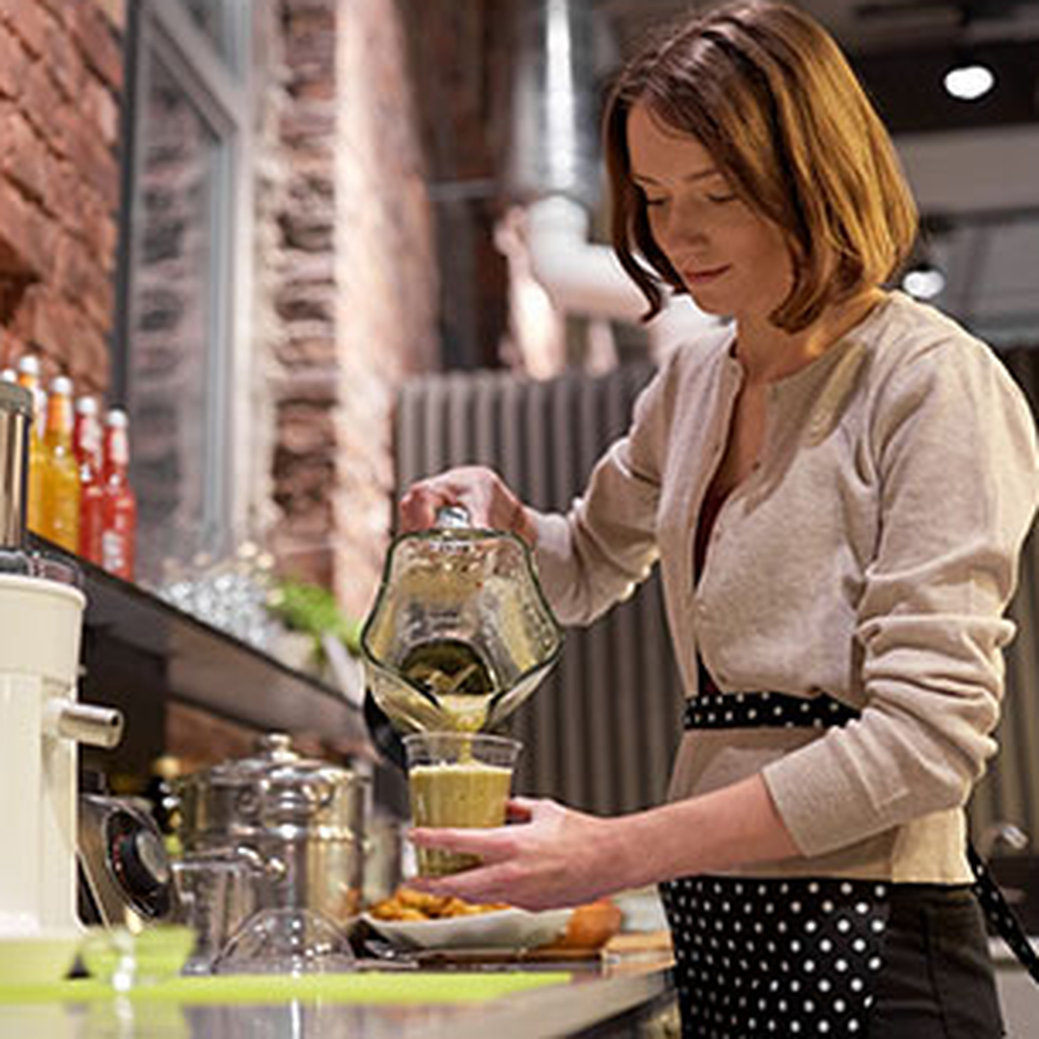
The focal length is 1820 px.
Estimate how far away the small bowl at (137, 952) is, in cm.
126.6
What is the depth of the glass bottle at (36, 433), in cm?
227.4
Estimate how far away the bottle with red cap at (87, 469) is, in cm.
251.4
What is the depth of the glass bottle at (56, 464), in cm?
231.6
